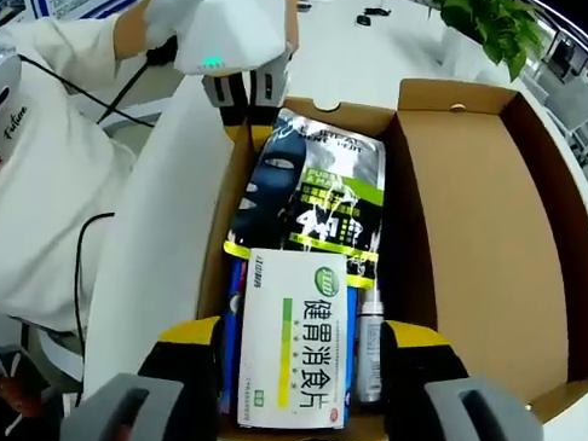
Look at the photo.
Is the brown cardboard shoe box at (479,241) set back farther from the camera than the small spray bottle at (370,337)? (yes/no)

no

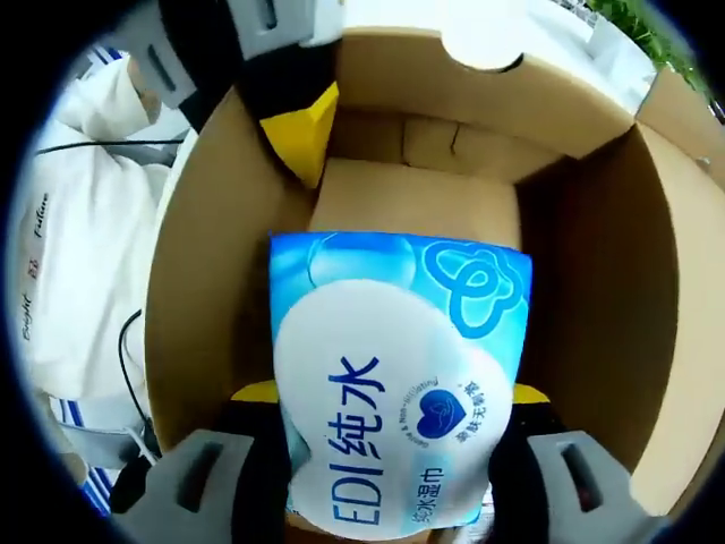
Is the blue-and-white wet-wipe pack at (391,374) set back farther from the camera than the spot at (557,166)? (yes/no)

no

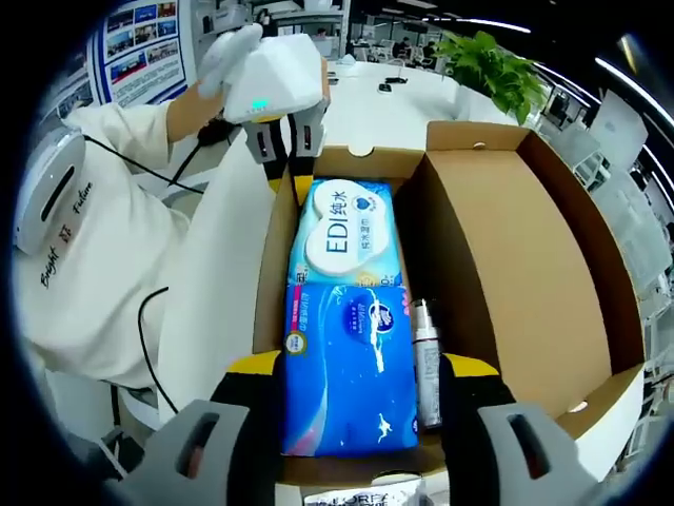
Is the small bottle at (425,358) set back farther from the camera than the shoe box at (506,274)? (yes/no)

yes

